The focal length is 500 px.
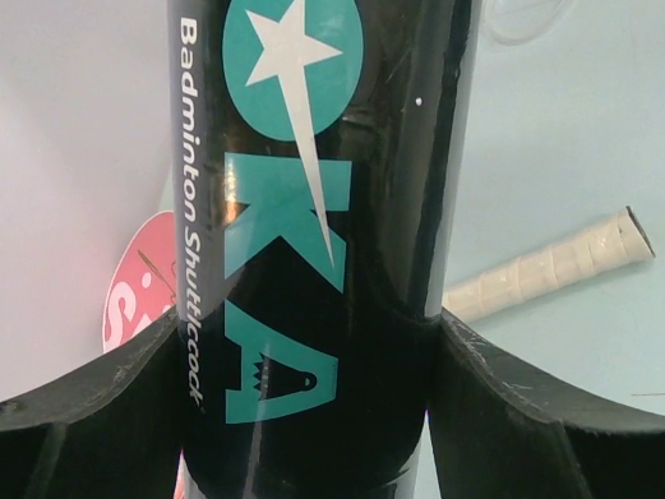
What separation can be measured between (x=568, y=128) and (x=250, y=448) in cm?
30.8

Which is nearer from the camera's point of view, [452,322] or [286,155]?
[286,155]

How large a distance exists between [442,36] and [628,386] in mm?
256

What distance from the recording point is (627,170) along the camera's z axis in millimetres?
299

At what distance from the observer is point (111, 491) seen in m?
0.078

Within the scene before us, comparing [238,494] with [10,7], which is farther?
[10,7]

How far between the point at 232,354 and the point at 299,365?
0.046 ft

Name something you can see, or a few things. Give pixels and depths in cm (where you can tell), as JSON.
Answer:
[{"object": "tube", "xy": [314, 199], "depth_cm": 8.9}, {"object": "clear round lid", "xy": [531, 1]}]

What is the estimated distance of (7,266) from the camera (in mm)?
606

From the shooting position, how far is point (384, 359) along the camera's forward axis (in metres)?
0.103

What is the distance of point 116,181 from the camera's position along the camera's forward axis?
2.259 feet

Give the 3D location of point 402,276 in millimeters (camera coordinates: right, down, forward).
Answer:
(14, 5, 99)

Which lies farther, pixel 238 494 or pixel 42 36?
pixel 42 36

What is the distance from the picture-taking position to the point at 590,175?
313mm

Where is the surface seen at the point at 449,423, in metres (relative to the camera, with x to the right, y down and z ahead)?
(0.027, 0.040, 0.114)

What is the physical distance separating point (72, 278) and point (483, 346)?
0.674 metres

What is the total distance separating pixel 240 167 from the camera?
89 mm

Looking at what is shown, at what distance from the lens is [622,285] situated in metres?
0.285
